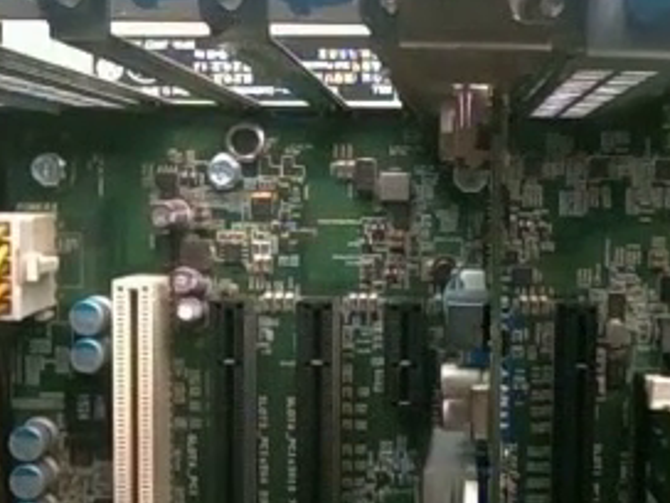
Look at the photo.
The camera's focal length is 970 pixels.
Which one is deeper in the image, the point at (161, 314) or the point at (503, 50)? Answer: My answer is the point at (161, 314).
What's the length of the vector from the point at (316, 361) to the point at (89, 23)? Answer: 12 centimetres
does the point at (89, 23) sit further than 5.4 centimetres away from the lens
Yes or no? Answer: yes
